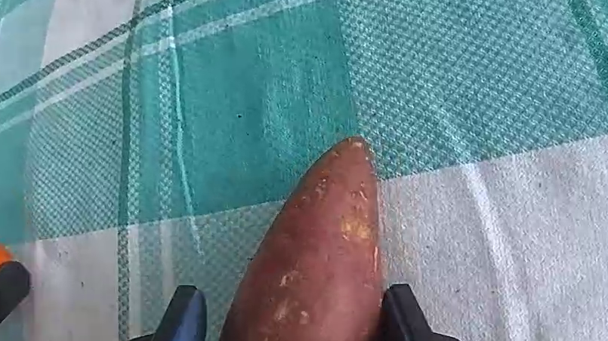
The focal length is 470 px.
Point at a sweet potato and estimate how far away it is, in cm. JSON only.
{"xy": [303, 316], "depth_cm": 9.9}
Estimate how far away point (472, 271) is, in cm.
11.5
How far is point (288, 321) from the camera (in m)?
0.10
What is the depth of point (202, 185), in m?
0.16
